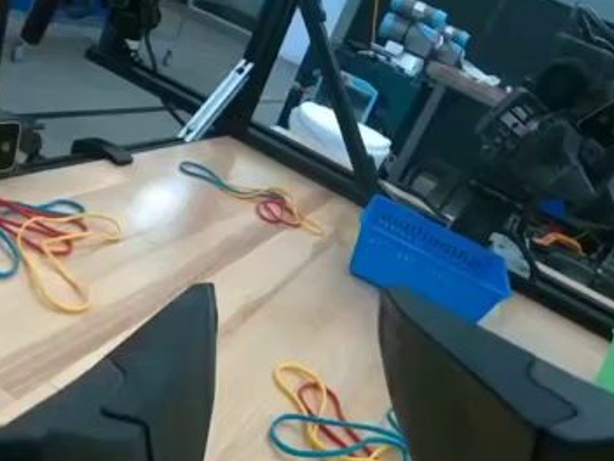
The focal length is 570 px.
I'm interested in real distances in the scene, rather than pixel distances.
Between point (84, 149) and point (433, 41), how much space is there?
8.011ft

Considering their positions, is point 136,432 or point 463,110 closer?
point 136,432

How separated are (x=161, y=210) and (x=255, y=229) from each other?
0.326 ft

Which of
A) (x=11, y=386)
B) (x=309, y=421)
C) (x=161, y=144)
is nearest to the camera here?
(x=11, y=386)

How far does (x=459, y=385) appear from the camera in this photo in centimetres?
7.7

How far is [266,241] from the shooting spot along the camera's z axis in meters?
0.551

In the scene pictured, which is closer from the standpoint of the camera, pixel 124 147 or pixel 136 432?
pixel 136 432

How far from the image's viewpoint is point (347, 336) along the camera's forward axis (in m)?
0.462

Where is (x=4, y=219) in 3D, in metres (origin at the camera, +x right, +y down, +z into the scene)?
(-0.218, -0.008, 0.383)

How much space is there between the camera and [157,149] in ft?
2.116

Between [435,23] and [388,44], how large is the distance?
0.239 metres

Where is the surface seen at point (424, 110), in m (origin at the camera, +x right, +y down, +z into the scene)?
(0.557, -0.580, 2.793)

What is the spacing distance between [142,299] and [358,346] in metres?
0.175

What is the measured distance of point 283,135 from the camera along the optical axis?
854 millimetres

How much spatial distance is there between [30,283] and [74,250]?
0.185 feet

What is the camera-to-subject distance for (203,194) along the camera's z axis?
1.932ft

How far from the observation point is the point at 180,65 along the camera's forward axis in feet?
13.715

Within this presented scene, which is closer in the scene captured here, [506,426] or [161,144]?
[506,426]

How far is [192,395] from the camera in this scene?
8.2cm

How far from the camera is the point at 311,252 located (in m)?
0.575

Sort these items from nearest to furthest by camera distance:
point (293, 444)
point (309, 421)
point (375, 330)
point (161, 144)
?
point (293, 444), point (309, 421), point (375, 330), point (161, 144)

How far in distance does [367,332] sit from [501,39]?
359.1 centimetres

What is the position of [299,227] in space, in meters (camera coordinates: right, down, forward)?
(-0.011, -0.003, 0.618)
